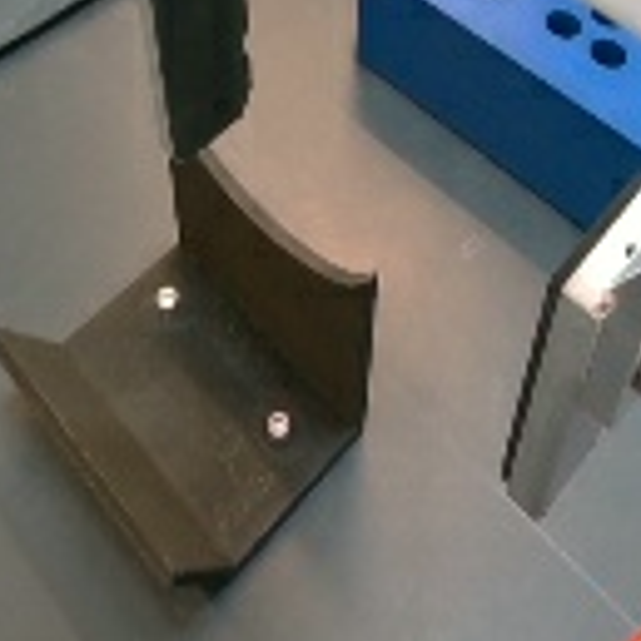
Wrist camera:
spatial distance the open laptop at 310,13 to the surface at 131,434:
no open laptop in view
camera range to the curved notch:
33.8 cm
